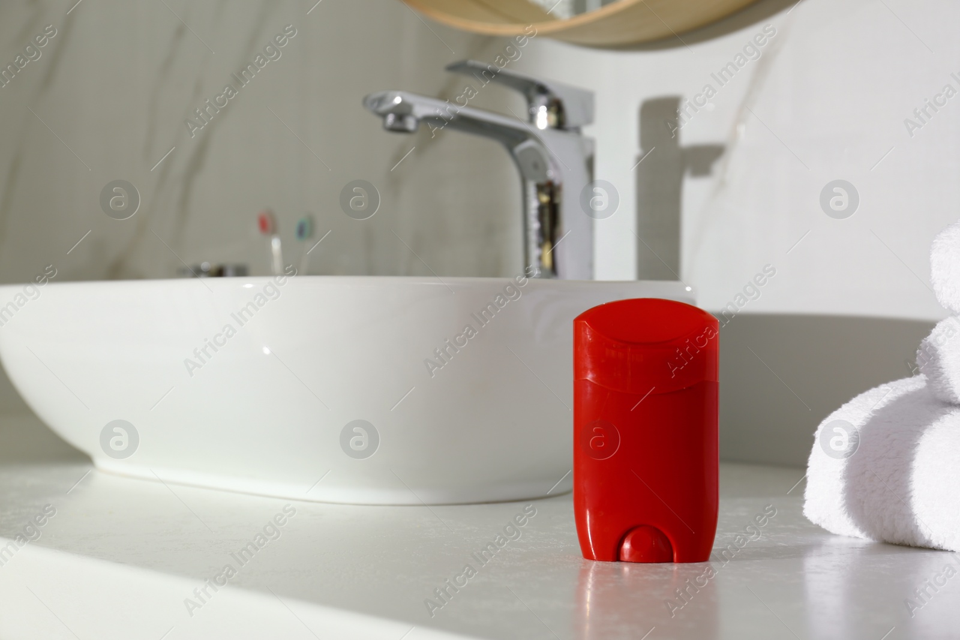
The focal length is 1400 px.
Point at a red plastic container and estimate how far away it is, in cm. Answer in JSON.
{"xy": [646, 431], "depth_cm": 64.6}
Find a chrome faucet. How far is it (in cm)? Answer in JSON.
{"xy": [531, 155], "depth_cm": 92.5}
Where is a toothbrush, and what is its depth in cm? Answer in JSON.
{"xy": [275, 239], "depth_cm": 114.1}
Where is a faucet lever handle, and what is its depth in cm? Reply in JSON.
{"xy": [537, 95], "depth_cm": 93.2}
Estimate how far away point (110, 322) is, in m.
0.80
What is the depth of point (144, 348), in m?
0.79
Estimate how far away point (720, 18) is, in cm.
91.8
